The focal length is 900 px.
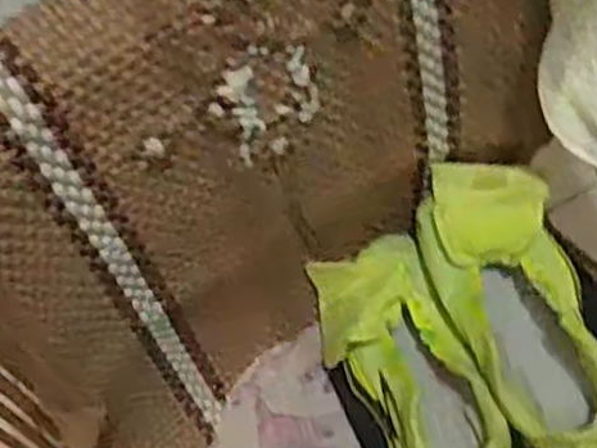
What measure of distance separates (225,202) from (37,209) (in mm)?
151

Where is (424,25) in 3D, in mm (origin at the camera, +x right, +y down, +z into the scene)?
(93, -147, 667)

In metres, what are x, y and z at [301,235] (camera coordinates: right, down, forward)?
(0.002, 0.010, 0.767)

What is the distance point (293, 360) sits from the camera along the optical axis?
0.86m

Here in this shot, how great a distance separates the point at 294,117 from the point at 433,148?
16.9 cm

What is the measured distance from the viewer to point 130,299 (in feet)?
2.23

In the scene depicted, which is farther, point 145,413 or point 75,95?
point 145,413

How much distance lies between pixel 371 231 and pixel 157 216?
28.2 centimetres

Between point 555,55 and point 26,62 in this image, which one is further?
point 555,55

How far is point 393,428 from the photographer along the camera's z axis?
2.469 feet

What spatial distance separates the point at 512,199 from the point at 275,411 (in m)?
0.29

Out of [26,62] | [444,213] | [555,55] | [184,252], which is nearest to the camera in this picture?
[26,62]

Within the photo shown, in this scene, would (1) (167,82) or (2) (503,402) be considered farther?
(2) (503,402)

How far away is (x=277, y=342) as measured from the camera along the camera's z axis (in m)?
0.86

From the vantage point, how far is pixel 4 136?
0.54 meters

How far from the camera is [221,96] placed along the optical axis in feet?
1.99

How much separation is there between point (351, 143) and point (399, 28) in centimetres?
10.2

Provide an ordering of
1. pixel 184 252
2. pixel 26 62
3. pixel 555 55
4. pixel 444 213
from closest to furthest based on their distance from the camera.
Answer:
1. pixel 26 62
2. pixel 555 55
3. pixel 184 252
4. pixel 444 213

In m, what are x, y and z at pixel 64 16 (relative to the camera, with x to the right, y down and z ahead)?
(-0.140, -0.125, 0.544)

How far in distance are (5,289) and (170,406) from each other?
0.28 m

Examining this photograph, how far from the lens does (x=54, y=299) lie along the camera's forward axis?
621 millimetres

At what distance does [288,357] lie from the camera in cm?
85.8

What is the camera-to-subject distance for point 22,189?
557 mm
